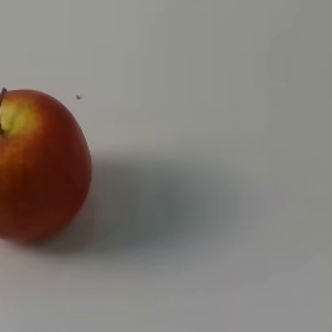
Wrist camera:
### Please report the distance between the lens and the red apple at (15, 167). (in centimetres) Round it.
Roughly 43 centimetres.

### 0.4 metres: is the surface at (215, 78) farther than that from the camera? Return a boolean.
true

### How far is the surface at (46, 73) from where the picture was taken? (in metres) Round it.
Roughly 0.57 metres.

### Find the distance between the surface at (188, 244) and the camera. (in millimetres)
Roughly 467 millimetres from the viewpoint.

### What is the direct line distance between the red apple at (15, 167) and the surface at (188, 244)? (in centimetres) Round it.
Approximately 11 centimetres.

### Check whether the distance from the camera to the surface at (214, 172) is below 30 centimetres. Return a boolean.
false

